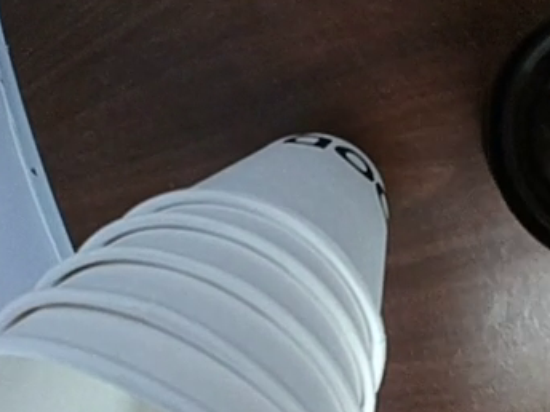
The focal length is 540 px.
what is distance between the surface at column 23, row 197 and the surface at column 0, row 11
Around 14.2 cm.
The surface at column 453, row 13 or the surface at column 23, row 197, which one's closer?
The surface at column 453, row 13.
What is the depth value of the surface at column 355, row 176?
Around 20.5 cm.
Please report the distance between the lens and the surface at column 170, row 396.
Around 7.1 cm.
